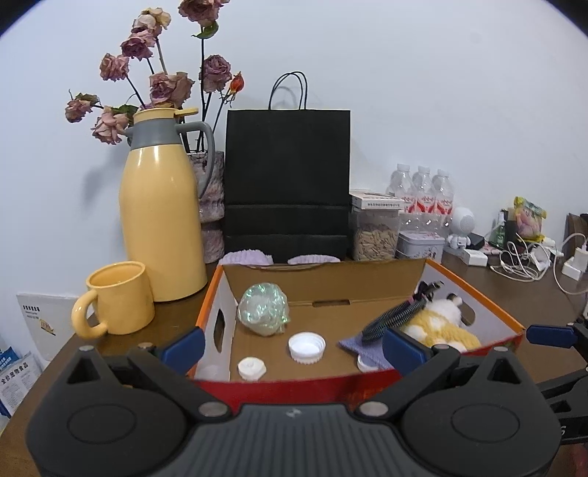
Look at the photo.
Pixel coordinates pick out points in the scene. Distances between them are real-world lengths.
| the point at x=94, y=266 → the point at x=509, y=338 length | 93 centimeters |
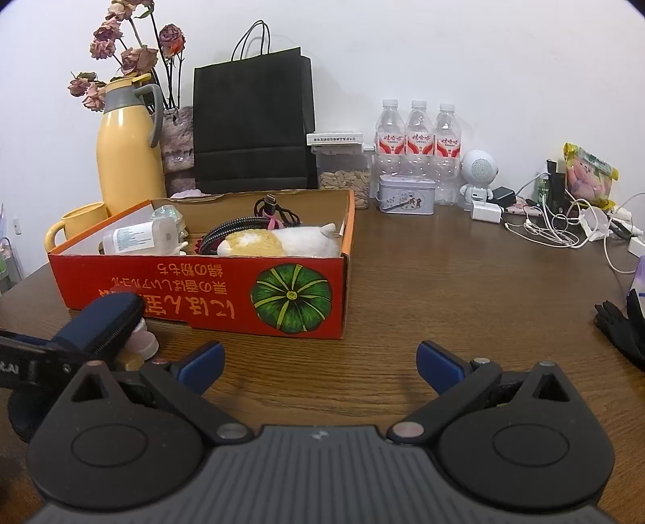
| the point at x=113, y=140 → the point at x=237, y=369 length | 49 centimeters |
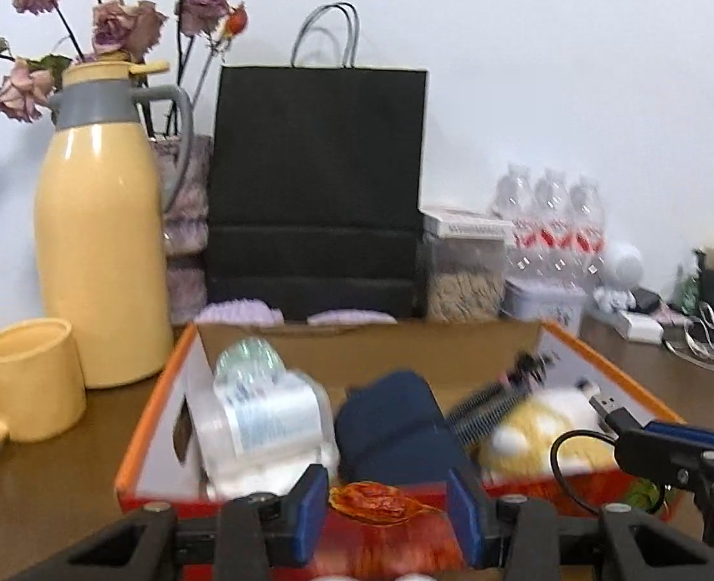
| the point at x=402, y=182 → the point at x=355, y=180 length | 6 centimeters |
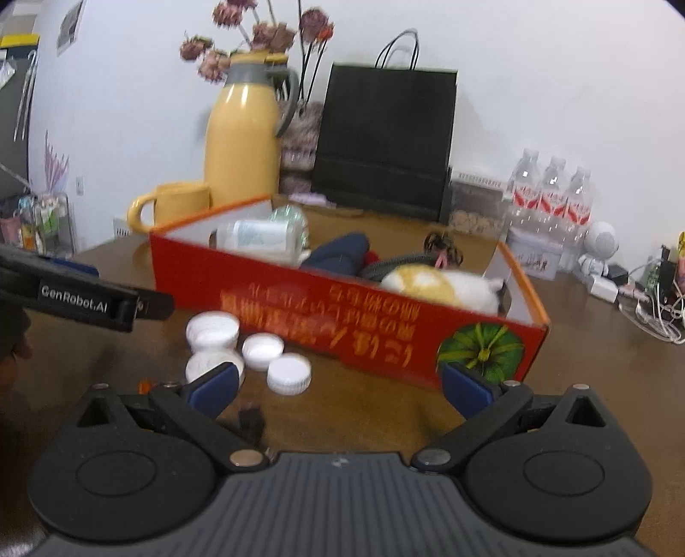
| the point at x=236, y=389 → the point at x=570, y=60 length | 79 centimeters |
